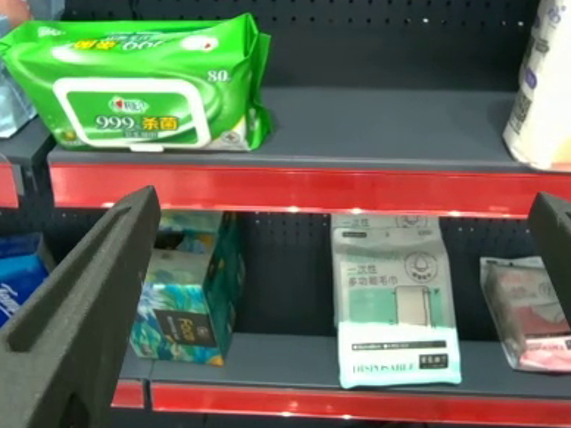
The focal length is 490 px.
**Question:** The green wipes pack at (140, 86) width?
A: 15.3 cm B: 33.3 cm C: 22.6 cm D: 10.4 cm
**Answer:** D

**Question:** What's the distance from my viewpoint to the green wipes pack at (140, 86)?
A: 103.5 cm B: 21.9 cm C: 61.7 cm D: 36.8 cm
**Answer:** D

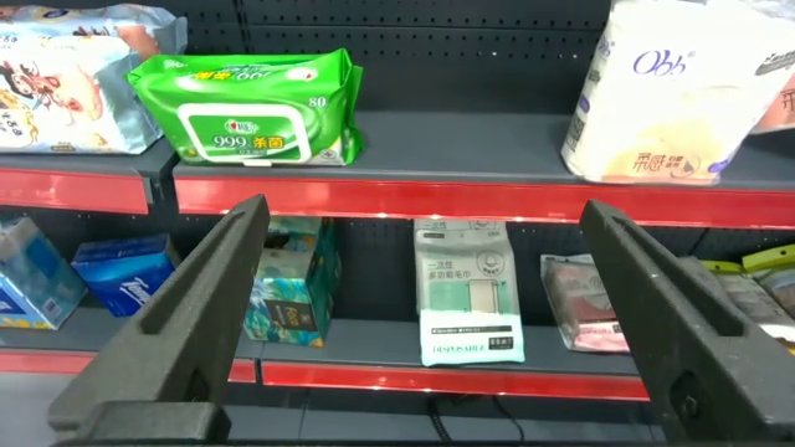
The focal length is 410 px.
**Question:** What's the distance from my viewpoint to the green wipes pack at (252, 111)?
A: 72.7 cm B: 36.4 cm
**Answer:** B

